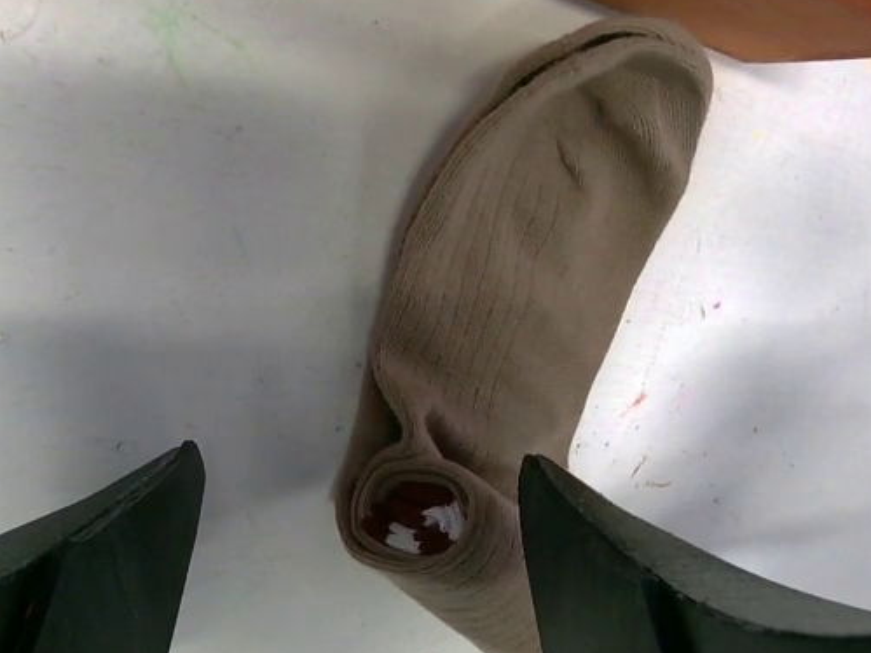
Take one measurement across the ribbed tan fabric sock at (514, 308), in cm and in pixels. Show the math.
Physical size ≈ 14.5 cm
Edge pixels: (427, 605), (598, 23)
Apparent size = √((598 − 427)² + (605 − 23)²) = 607 px
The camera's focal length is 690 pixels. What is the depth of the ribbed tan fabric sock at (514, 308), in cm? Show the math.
Distance from the camera = focal length × physical size ÷ apparent size = 690 × 14.5 ÷ 607 = 16.5 cm
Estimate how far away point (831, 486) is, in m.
0.313
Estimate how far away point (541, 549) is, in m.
0.130
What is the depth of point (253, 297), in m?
0.155
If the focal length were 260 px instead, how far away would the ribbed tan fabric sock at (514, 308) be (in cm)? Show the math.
Distance from the camera = focal length × physical size ÷ apparent size = 260 × 14.5 ÷ 607 = 6.2 cm
